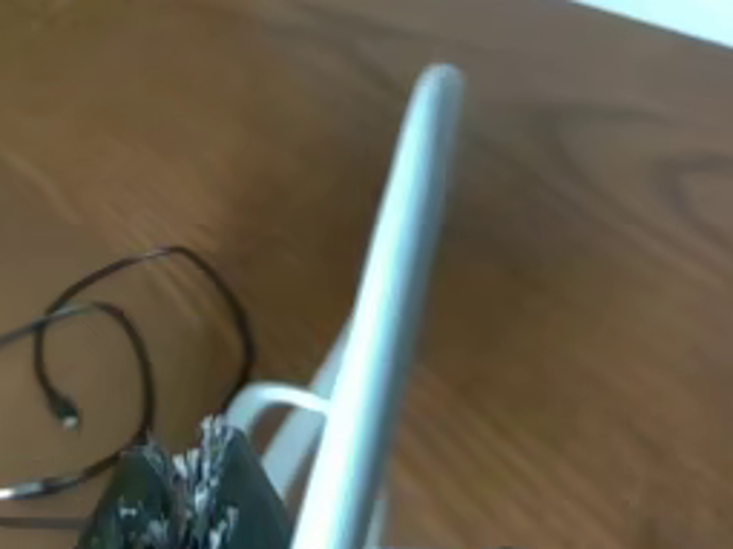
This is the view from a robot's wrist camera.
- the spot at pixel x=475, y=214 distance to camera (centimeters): 60.1
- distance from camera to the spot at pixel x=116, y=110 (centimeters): 77.0
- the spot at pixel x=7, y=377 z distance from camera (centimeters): 62.6
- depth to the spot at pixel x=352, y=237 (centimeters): 61.7
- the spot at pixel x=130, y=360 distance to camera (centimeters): 60.6
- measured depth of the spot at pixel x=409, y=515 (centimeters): 50.0
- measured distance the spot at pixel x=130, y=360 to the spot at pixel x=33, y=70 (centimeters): 38.6
